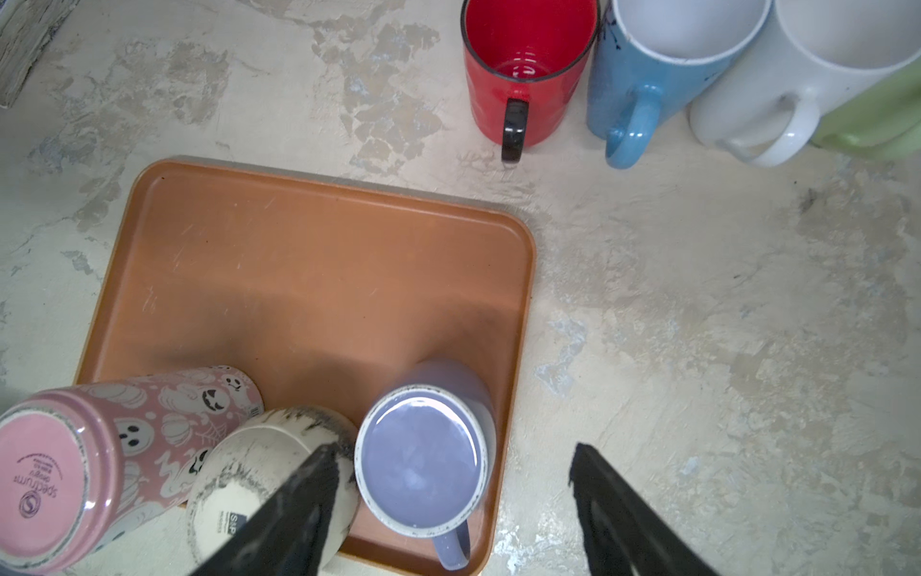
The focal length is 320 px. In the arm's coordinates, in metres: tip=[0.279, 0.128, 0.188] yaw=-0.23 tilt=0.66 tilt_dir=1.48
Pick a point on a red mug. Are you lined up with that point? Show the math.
Red mug: at (529, 41)
Going straight down, the gripper lands at: (468, 412)
Error right in the image ~ 0.051 m
Error up in the image ~ 0.262 m
Image right, in the arm's axes = (cos(yaw), sin(yaw)) = (cos(-0.23), sin(-0.23)) = (0.974, -0.228)
Image up, in the arm's axes = (-sin(yaw), cos(yaw)) = (0.228, 0.974)
Move = error right * image right + error up * image up = 0.051 * (0.974, -0.228) + 0.262 * (0.228, 0.974) = (0.109, 0.244) m
Target = tip + move = (0.279, 0.128) + (0.109, 0.244) = (0.388, 0.372) m
Distance to move = sqrt(0.109**2 + 0.244**2) = 0.267 m
Lined up (within 0.02 m)? 0.267 >= 0.02, so no
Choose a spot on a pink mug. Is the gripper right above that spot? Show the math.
Pink mug: at (103, 449)
Going straight down, the gripper lands at: (468, 412)
Error right in the image ~ -0.183 m
Error up in the image ~ -0.013 m
Image right, in the arm's axes = (cos(yaw), sin(yaw)) = (cos(-0.23), sin(-0.23)) = (0.974, -0.228)
Image up, in the arm's axes = (-sin(yaw), cos(yaw)) = (0.228, 0.974)
Move = error right * image right + error up * image up = -0.183 * (0.974, -0.228) + (-0.013) * (0.228, 0.974) = (-0.181, 0.029) m
Target = tip + move = (0.279, 0.128) + (-0.181, 0.029) = (0.098, 0.157) m
Distance to move = sqrt((-0.181)**2 + 0.029**2) = 0.183 m
Lined up (within 0.02 m)? 0.183 >= 0.02, so no
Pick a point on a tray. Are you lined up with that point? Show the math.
Tray: at (314, 284)
Going straight down, the gripper lands at: (468, 412)
Error right in the image ~ -0.139 m
Error up in the image ~ 0.085 m
Image right, in the arm's axes = (cos(yaw), sin(yaw)) = (cos(-0.23), sin(-0.23)) = (0.974, -0.228)
Image up, in the arm's axes = (-sin(yaw), cos(yaw)) = (0.228, 0.974)
Move = error right * image right + error up * image up = -0.139 * (0.974, -0.228) + 0.085 * (0.228, 0.974) = (-0.116, 0.114) m
Target = tip + move = (0.279, 0.128) + (-0.116, 0.114) = (0.163, 0.242) m
Distance to move = sqrt((-0.116)**2 + 0.114**2) = 0.163 m
Lined up (within 0.02 m)? 0.163 >= 0.02, so no
